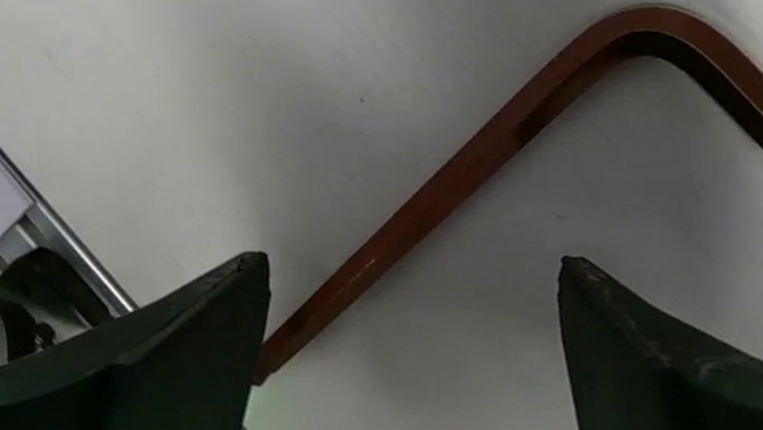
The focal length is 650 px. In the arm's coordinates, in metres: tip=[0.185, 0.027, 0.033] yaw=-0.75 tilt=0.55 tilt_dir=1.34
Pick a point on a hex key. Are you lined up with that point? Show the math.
Hex key: pixel (657, 32)
Going straight down, the gripper lands at: (441, 224)
Error right in the picture ~ 0.046 m
Error up in the picture ~ 0.053 m
Picture right, in the arm's axes = (cos(yaw), sin(yaw)) = (cos(-0.75), sin(-0.75)) = (0.732, -0.682)
Picture up, in the arm's axes = (-sin(yaw), cos(yaw)) = (0.682, 0.732)
Move = error right * picture right + error up * picture up = 0.046 * (0.732, -0.682) + 0.053 * (0.682, 0.732) = (0.070, 0.007) m
New position = tip + move = (0.185, 0.027) + (0.070, 0.007) = (0.255, 0.034) m
Distance to move = sqrt(0.070**2 + 0.007**2) = 0.070 m
Lined up (within 0.02 m)? 0.070 >= 0.02, so no
